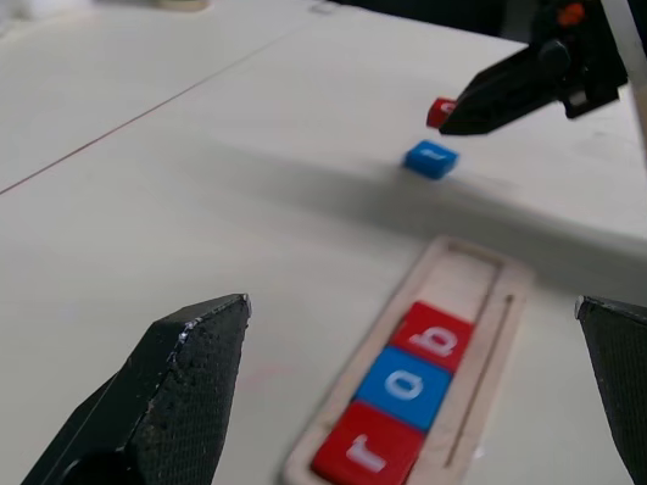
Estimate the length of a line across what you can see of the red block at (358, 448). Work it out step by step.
Real size ≈ 3.0 cm
Edge pixels: (331, 433), (407, 475)
Size in the image = √((407 - 331)² + (475 - 433)²) = 87 px
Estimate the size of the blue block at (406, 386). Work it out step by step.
Real size ≈ 3.1 cm
Edge pixels: (369, 369), (440, 403)
Size in the image = √((440 - 369)² + (403 - 369)²) = 79 px
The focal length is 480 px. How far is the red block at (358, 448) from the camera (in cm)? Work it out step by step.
Depth = focal length · real size / size in the image = 480 · 3.0 / 87 = 16.6 cm
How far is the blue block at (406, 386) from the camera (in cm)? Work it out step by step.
Depth = focal length · real size / size in the image = 480 · 3.1 / 79 = 18.8 cm
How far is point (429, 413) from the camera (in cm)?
18.4
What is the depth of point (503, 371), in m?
0.21
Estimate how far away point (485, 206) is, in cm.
31.8
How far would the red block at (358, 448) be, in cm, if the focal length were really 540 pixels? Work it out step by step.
Depth = focal length · real size / size in the image = 540 · 3.0 / 87 = 18.6 cm
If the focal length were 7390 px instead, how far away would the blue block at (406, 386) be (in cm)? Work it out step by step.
Depth = focal length · real size / size in the image = 7390 · 3.1 / 79 = 290.0 cm
